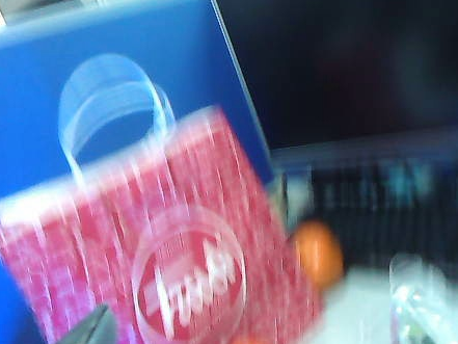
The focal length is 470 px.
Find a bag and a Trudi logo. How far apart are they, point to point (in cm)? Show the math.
Bag: pixel (163, 233), depth ≈ 46.3 cm
Trudi logo: pixel (189, 272), depth ≈ 47.4 cm
Difference across the image ≈ 4.8 cm
Depth difference = 47.4 − 46.3 = 1.1 cm
Total distance = √(difference across the image² + depth difference²) = √(4.8² + 1.1²) = 4.9 cm
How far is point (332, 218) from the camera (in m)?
0.730
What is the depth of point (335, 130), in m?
0.640
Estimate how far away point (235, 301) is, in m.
0.501
